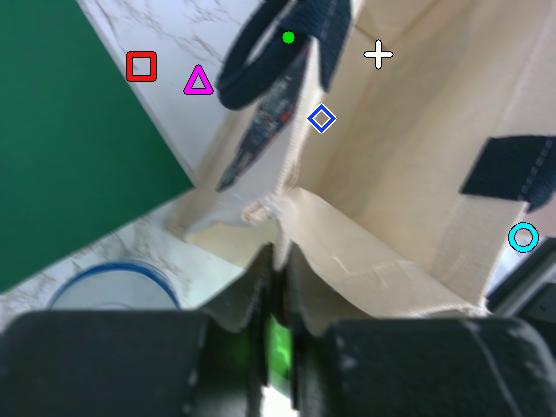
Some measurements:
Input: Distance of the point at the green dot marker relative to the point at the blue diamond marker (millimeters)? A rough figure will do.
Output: 278 mm
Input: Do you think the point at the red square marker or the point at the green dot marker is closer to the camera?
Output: the point at the green dot marker
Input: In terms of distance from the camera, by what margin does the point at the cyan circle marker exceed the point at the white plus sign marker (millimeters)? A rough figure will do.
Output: 105 mm
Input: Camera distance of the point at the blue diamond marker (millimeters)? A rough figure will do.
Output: 384 mm
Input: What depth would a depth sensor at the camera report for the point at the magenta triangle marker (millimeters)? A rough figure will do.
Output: 353 mm
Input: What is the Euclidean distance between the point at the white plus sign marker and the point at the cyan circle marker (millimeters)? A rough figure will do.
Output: 345 mm
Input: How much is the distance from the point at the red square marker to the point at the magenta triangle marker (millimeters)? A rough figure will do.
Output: 55 mm
